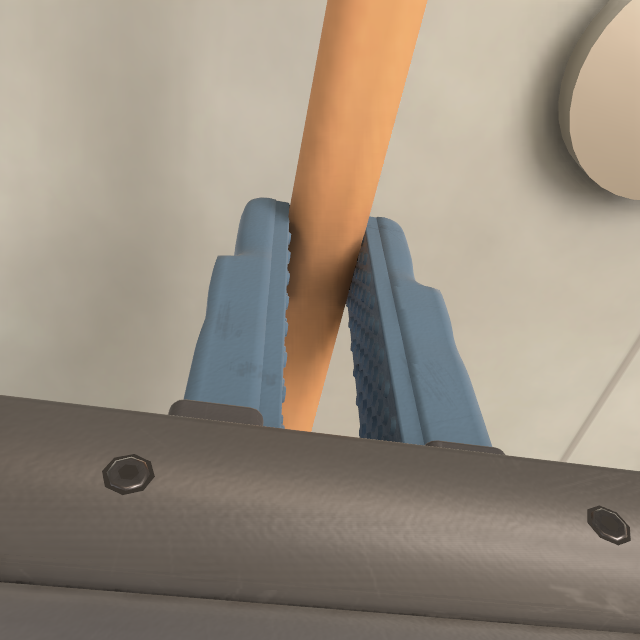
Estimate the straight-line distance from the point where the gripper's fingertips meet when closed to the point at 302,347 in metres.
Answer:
0.03

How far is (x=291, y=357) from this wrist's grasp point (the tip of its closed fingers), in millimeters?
29

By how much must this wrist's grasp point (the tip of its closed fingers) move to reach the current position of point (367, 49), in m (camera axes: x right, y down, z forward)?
(0.009, -0.030, -0.041)

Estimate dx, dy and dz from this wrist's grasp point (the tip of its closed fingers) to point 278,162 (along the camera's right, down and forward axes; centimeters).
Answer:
(-1.3, -3.1, 4.3)

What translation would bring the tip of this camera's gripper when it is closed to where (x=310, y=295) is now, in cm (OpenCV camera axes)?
(-0.2, 1.3, -0.9)

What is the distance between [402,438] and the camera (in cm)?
8.9

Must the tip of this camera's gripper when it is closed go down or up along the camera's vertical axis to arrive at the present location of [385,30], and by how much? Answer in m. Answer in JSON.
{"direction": "up", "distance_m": 0.033}

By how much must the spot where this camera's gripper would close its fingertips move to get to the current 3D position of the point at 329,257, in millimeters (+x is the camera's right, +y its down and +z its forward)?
(2, 5, -15)

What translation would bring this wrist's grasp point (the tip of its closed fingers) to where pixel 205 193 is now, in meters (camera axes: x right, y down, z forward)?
(-0.037, -0.023, 0.049)

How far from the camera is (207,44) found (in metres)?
0.17

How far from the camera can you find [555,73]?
0.592 feet

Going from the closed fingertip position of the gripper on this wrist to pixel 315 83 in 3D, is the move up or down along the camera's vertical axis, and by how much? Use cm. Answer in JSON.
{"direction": "up", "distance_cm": 2.7}

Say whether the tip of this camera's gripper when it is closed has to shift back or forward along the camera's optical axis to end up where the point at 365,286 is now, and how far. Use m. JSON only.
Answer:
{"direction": "back", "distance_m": 0.021}

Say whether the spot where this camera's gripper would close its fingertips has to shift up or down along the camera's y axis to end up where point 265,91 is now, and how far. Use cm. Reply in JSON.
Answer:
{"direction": "up", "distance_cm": 4.9}

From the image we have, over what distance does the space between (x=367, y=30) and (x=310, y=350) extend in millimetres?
75

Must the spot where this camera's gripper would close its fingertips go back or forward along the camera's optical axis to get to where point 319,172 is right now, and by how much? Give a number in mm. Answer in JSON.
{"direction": "back", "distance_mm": 26}

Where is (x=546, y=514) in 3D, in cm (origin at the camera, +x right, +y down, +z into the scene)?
(2.4, 2.1, 6.5)

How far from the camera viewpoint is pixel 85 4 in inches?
6.55
